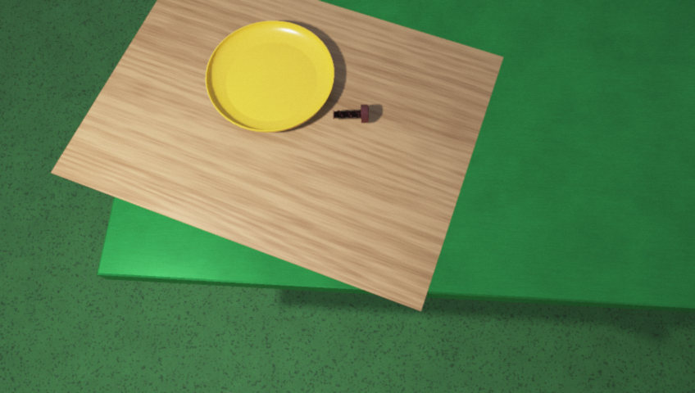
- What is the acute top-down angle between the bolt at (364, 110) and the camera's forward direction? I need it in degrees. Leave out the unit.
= 88
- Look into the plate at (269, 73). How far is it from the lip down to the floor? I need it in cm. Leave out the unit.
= 1.6
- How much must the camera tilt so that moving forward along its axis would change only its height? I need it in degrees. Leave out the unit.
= 20
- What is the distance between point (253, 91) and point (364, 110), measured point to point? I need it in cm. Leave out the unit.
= 14.5
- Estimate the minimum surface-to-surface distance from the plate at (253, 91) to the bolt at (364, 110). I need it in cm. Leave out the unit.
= 1.3
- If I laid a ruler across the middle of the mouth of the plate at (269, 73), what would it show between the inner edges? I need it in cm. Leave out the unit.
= 15.8
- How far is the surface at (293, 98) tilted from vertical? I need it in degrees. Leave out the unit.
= 90
